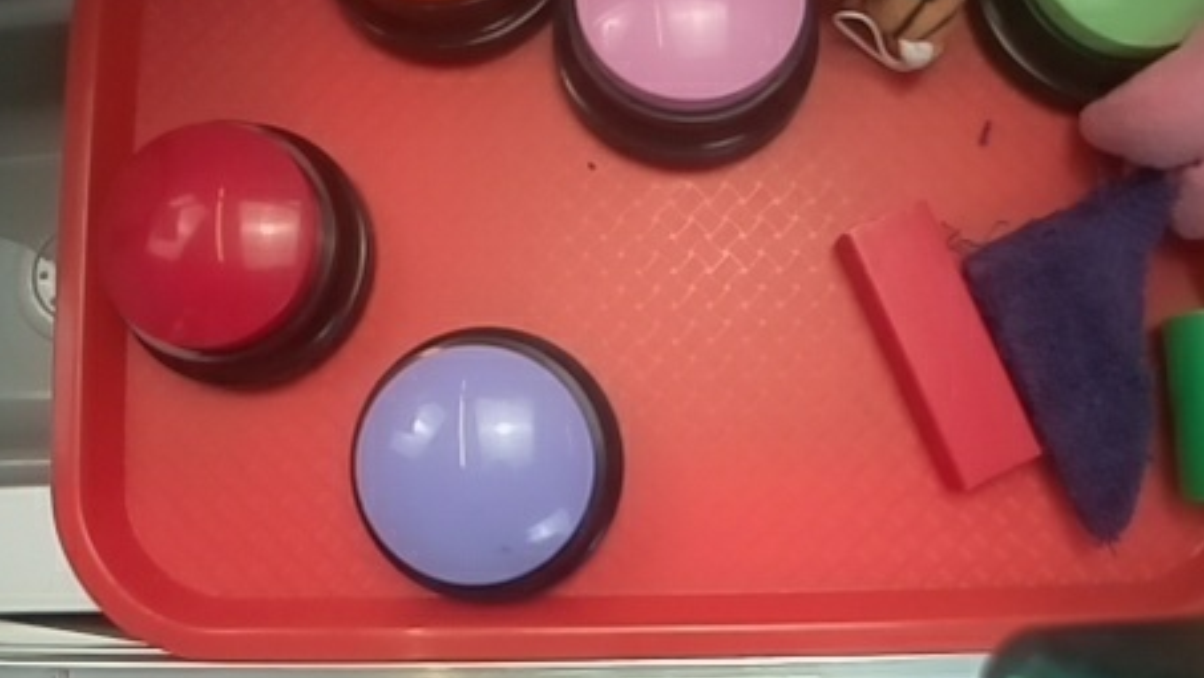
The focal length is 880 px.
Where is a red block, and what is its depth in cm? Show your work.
Location: (939, 344)
Opposite edges: (883, 222), (1001, 475)
Apparent span = √((1001 - 883)² + (475 - 222)²) = 279 px
Real span ≈ 8.8 cm
Depth = focal length × real span / apparent span = 880 × 8.8 / 279 = 27.8 cm
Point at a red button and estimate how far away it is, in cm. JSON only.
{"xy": [232, 245], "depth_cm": 25.5}
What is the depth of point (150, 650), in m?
0.283
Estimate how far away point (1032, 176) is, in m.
0.293
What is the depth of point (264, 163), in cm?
25.8
